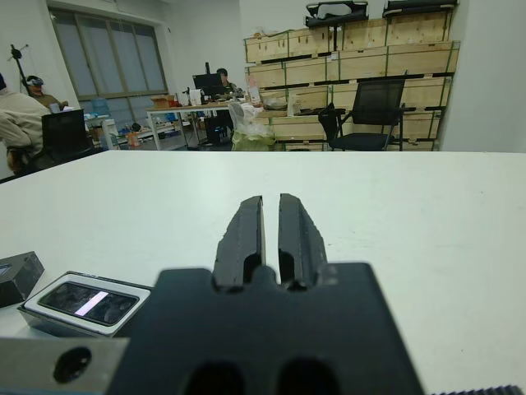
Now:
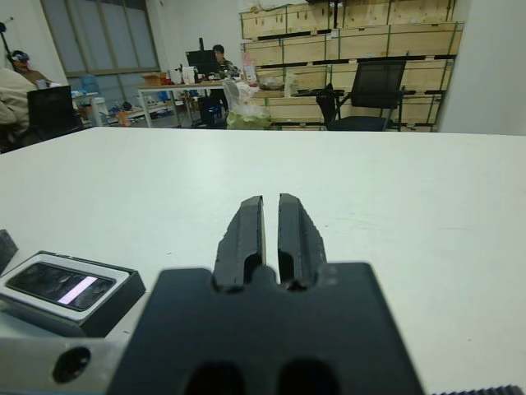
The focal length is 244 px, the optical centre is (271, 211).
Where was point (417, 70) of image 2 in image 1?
[417, 88]
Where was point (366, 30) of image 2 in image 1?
[365, 52]
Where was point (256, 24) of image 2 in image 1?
[260, 49]
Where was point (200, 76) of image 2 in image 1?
[206, 97]
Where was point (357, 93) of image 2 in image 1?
[358, 111]
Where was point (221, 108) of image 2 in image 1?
[226, 127]
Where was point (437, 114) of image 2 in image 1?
[438, 129]
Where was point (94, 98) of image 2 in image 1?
[105, 120]
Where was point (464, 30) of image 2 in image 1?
[461, 49]
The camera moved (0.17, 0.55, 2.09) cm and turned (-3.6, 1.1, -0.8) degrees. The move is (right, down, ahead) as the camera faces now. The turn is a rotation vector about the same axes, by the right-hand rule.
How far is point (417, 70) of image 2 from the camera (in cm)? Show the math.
Match in image 1: (417, 88)
Lens distortion: small
Corrected for the turn = (417, 88) rotated by (3.6, -1.1, 0.8) degrees = (417, 72)
Parallax in y = 72 - 70 = 2 px, too small to triangulate
Depth ~ 212.3 cm
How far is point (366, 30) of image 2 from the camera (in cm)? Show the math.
Match in image 1: (365, 52)
Lens distortion: small
Corrected for the turn = (365, 52) rotated by (3.6, -1.1, 0.8) degrees = (366, 32)
Parallax in y = 32 - 30 = 2 px, too small to triangulate
Depth ~ 213.7 cm
